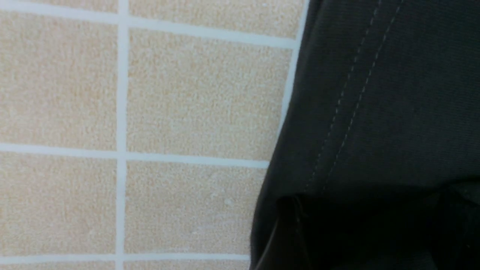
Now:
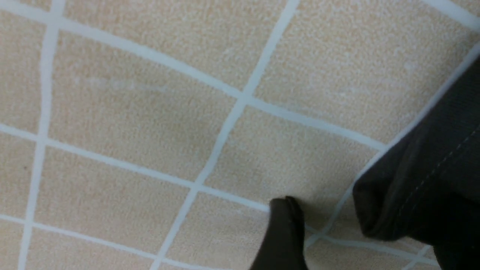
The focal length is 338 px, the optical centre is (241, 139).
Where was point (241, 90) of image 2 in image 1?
[114, 253]
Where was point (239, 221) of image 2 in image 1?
out of view
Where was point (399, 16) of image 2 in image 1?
[199, 174]
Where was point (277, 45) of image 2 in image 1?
[124, 218]
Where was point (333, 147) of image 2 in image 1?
[210, 267]
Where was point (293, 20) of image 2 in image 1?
[126, 200]
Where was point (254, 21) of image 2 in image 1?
[98, 210]
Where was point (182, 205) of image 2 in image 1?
out of view
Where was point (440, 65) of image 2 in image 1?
[251, 191]
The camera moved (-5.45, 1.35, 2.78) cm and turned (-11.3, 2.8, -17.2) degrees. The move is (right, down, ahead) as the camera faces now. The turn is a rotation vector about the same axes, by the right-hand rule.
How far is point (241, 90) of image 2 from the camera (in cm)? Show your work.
Match in image 1: (114, 253)
Lens distortion: small
With the camera's turn undone = (114, 253) rotated by (11.3, -2.8, 17.2) degrees = (82, 141)
Shift in x = 82 - 241 = -159 px
Pixels from centre = 82 - 241 = -159 px
Depth = (focal length * move right - pixels from centre * move ahead) / shift = (338 * (-5.45) - (-159) * 2.78) / (-159) = (-1842.1 - (-442.02)) / (-159) = -1400.08 / (-159) = 8.8 cm
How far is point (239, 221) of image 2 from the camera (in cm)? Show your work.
Match in image 1: out of view, so can't triangulate
Estimated depth: about 12.1 cm
